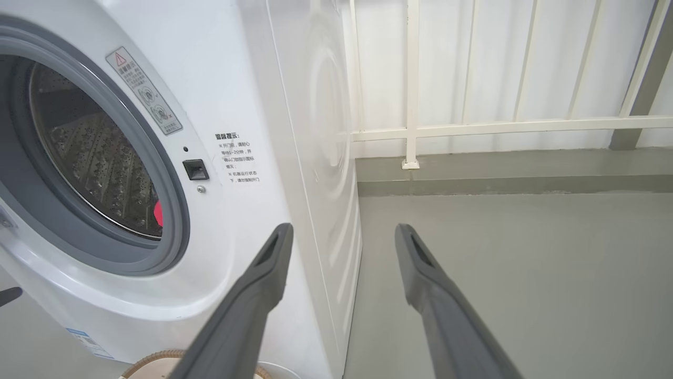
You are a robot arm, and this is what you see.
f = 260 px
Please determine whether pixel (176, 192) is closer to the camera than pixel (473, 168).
yes
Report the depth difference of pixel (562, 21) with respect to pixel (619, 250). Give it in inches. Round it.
7 inches behind.
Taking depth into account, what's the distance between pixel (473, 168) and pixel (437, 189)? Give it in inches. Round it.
Estimated: 8 inches.
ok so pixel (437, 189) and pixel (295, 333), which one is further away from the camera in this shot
The farther one is pixel (437, 189).
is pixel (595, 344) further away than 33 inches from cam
no
